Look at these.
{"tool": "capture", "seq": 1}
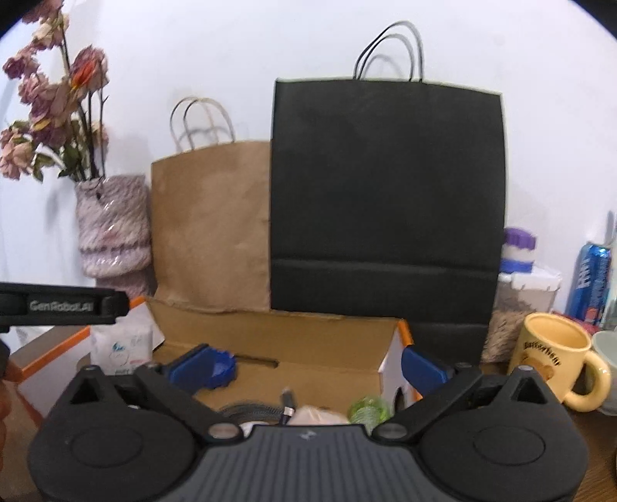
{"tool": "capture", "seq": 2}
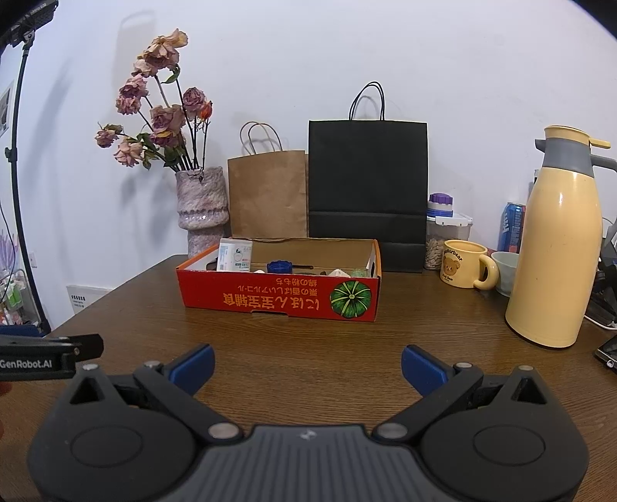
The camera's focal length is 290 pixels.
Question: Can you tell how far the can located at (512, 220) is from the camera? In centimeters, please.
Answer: 58.1 cm

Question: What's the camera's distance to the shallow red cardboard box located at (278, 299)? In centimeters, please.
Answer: 42.7 cm

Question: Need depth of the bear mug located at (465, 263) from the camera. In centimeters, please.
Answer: 49.8 cm

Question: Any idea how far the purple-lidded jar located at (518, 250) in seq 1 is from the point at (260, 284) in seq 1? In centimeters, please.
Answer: 31.8 cm

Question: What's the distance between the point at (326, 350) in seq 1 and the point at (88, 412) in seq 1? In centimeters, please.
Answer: 27.8 cm

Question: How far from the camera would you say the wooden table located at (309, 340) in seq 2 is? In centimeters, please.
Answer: 37.7 cm

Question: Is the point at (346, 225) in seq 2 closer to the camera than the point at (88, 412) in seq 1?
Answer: No

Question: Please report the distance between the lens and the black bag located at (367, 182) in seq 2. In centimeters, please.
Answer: 56.3 cm

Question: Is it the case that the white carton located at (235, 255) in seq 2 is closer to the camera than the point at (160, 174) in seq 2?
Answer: Yes

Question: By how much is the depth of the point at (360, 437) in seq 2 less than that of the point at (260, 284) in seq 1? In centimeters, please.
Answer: 30.2 cm

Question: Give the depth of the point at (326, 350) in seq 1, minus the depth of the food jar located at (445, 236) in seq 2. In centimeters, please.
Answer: -26.1 cm

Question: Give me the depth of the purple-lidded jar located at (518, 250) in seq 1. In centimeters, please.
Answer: 26.4 cm

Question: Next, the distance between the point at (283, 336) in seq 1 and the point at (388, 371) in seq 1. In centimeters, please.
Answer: 12.2 cm

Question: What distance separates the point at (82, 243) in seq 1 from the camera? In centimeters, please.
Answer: 32.7 cm

